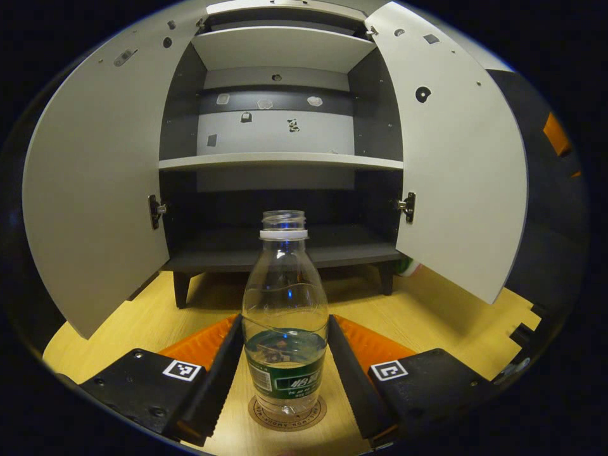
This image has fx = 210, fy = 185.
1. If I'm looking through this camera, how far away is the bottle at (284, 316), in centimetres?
About 9.9 centimetres
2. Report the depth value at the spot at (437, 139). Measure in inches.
About 9.6 inches
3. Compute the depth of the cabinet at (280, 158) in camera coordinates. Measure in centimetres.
About 30.0 centimetres
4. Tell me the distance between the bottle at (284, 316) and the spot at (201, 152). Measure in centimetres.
About 58.8 centimetres
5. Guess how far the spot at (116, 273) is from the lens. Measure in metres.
About 0.153 metres
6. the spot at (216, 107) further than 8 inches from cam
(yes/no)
Yes
